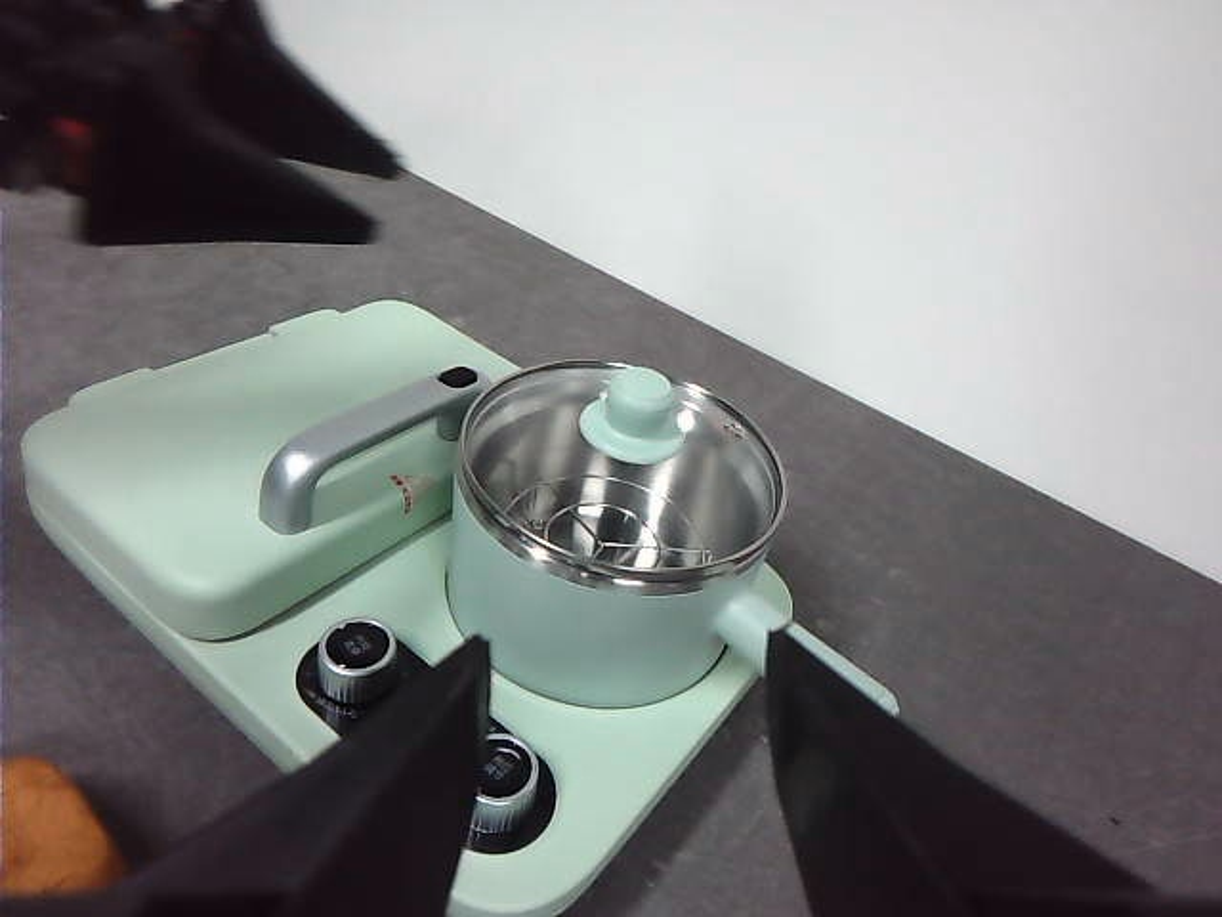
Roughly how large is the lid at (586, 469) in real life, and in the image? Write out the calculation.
True size ~ 15.3 cm
Opposite edges: (462, 454), (782, 495)
Size in the image = sqrt((782 - 462)**2 + (495 - 454)**2) = 323 px
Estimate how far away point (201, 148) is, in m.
0.247
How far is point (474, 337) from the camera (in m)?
0.743
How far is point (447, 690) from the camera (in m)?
0.102
